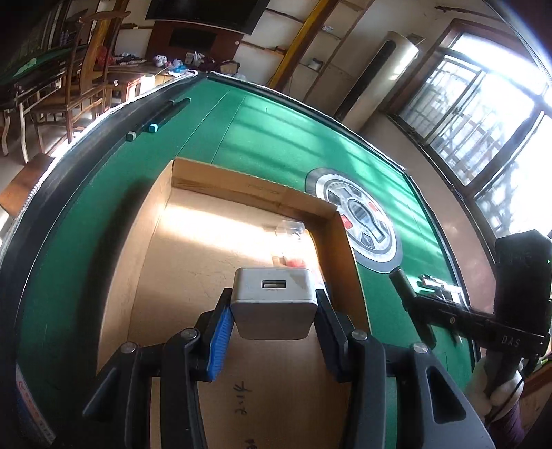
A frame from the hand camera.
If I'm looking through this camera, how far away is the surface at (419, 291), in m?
That's 0.315m.
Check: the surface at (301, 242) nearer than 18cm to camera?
No
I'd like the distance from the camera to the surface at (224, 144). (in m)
The camera is 0.301m from the surface at (224, 144).
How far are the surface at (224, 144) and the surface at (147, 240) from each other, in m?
About 0.206m apart.
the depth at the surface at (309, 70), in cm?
I'd say 167.8cm.
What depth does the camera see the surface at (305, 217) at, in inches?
I'd estimate 10.2in.
